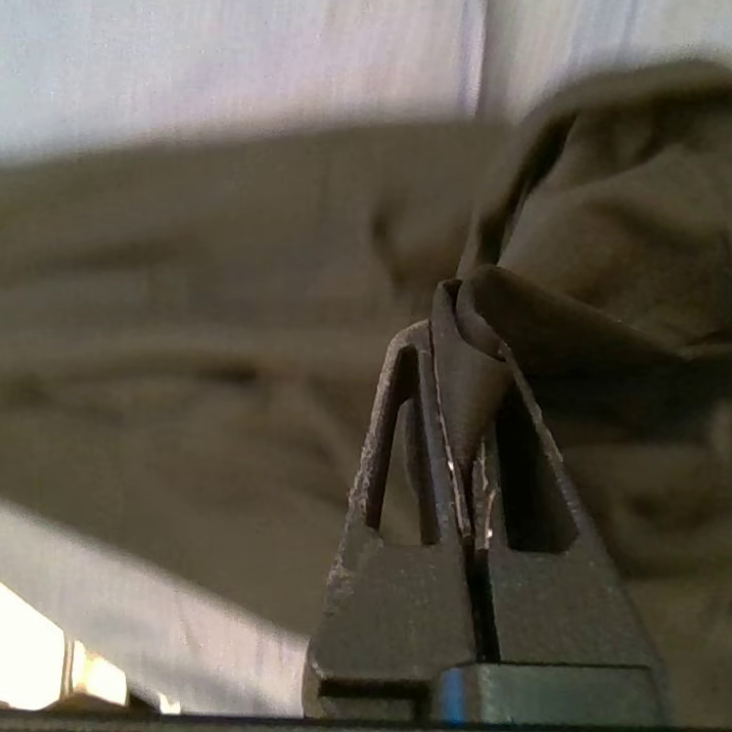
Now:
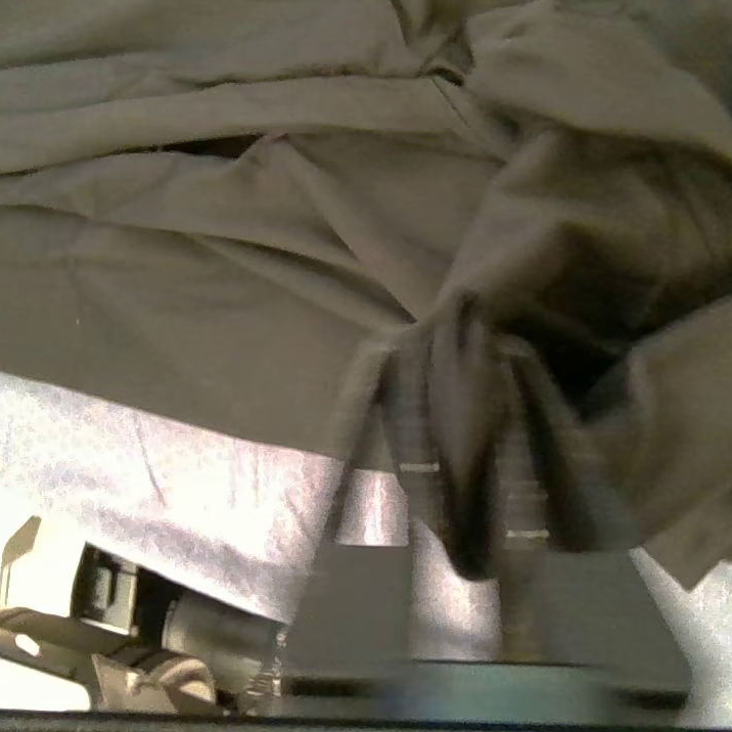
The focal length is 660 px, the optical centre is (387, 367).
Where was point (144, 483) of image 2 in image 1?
[180, 640]
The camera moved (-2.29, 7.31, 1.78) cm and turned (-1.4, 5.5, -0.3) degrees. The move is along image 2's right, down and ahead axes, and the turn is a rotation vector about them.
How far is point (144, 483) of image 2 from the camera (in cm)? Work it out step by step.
In image 1: (180, 640)
Lens distortion: small
Without the rotation = (180, 640) rotated by (1.4, -5.5, 0.3) degrees = (109, 629)
Disparity in y = 629 - 483 = 146 px
Pixels from centre = 629 - 367 = 262 px
Depth = (focal length * move down - pixels from centre * move ahead) / disparity = (660 * 7.31 - 262 * 1.78) / 146 = (4824.6 - 466.36) / 146 = 4358.24 / 146 = 29.9 cm
